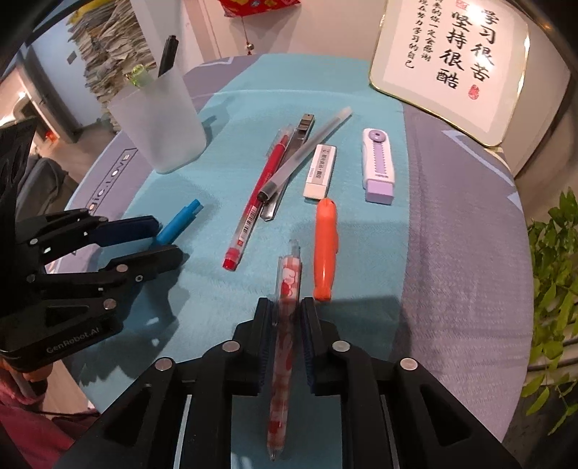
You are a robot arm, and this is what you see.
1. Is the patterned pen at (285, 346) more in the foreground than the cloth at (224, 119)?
Yes
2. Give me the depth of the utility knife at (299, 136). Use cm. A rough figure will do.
18 cm
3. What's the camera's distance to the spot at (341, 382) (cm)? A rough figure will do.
7 cm
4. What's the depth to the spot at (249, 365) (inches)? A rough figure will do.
3 in
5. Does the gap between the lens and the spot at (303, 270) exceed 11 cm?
Yes
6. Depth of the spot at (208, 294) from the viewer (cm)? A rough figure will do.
14 cm
